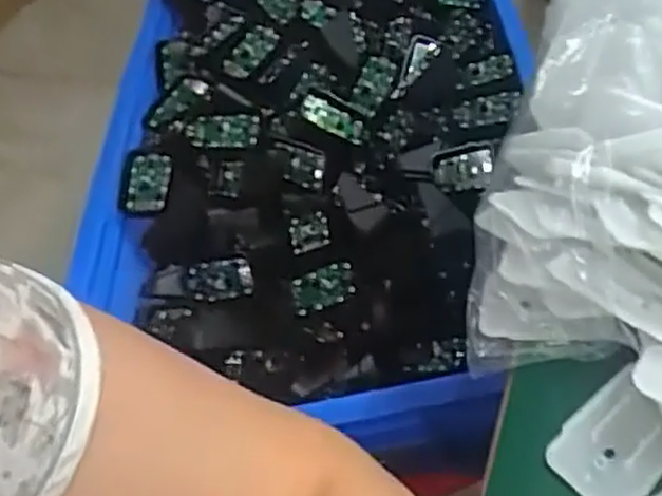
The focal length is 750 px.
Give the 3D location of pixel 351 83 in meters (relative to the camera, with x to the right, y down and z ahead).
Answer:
(0.019, -0.152, 0.699)

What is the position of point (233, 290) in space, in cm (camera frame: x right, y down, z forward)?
(-7.1, 3.1, 63.5)

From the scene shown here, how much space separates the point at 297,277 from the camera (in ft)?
2.021

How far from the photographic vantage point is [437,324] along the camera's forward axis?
615 mm

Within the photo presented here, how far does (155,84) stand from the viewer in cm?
77.5

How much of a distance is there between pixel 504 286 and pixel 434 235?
0.799ft

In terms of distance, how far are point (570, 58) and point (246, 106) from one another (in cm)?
37.9

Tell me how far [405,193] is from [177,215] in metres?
0.194

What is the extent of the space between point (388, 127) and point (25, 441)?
48.2cm

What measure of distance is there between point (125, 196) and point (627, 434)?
476mm

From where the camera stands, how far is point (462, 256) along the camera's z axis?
1.998ft

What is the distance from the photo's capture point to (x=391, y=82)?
685mm

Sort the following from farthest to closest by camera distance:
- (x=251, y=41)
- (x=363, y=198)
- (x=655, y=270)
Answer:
(x=251, y=41) → (x=363, y=198) → (x=655, y=270)

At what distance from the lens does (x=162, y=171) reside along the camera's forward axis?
2.267 ft

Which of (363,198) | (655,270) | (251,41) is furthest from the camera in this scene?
(251,41)

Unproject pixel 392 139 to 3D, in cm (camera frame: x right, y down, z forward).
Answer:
(5.5, -9.6, 66.7)

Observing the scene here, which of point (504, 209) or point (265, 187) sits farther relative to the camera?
point (265, 187)

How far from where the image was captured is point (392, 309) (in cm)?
63.4

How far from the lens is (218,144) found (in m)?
0.699

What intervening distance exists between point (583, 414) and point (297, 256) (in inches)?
13.05

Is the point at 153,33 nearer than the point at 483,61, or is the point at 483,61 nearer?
the point at 483,61

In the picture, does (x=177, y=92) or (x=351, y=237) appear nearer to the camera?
(x=351, y=237)

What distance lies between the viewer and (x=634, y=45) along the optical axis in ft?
1.207
